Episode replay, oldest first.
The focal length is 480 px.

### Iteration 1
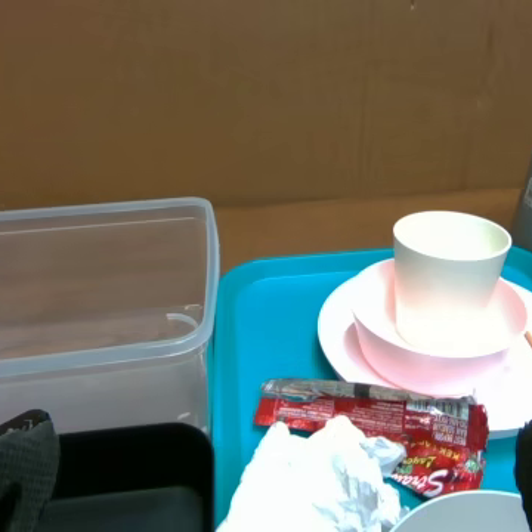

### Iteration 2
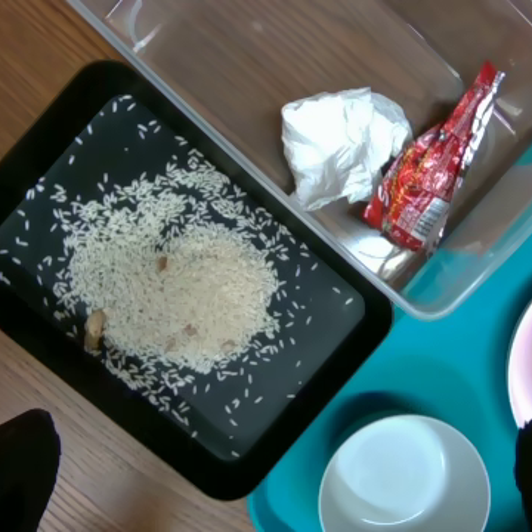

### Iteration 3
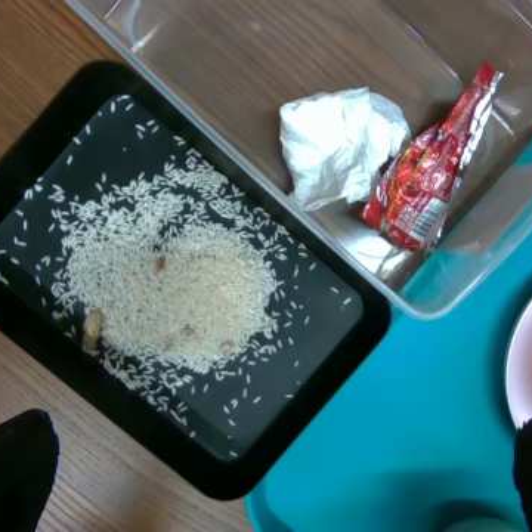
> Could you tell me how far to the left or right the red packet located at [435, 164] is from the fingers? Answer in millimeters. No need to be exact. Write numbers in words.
Right: ninety-six millimetres.
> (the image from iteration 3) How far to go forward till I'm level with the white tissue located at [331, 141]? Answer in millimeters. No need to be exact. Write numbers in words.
Two hundred forty-six millimetres.
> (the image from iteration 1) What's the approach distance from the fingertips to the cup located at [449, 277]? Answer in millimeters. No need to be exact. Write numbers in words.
One hundred ninety-eight millimetres.
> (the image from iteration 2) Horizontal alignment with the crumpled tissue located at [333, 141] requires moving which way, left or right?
Right.
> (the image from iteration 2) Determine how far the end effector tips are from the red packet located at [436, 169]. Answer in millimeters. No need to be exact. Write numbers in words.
Two hundred eighty-four millimetres.
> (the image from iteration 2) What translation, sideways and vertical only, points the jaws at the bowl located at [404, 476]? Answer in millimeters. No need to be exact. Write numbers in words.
Right: eighty-nine millimetres, down: two hundred thirty-six millimetres.
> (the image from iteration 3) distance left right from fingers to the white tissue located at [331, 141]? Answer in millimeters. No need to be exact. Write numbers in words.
Right: twenty-eight millimetres.
